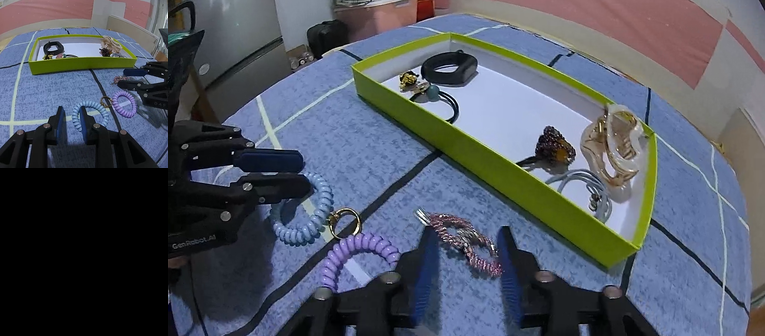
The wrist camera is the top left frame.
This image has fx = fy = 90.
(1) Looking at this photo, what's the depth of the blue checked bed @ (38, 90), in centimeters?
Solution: about 13.9 centimeters
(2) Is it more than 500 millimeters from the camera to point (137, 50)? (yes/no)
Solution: no
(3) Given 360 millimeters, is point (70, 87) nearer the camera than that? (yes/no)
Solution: yes
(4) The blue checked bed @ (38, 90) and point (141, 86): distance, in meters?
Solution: about 0.177 meters
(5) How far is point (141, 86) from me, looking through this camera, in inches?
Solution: about 4.9 inches
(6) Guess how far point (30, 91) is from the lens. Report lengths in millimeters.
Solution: about 135 millimeters
